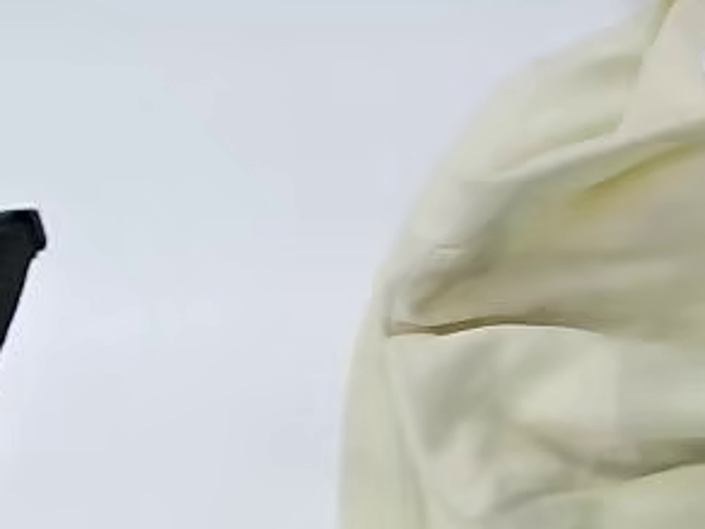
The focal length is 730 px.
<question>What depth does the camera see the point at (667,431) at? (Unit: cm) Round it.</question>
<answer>15</answer>
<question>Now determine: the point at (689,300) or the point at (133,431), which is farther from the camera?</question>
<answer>point at (133,431)</answer>
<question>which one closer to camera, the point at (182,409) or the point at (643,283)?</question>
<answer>point at (643,283)</answer>
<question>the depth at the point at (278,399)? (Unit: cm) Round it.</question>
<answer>21</answer>
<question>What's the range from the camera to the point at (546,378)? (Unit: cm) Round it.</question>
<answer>17</answer>
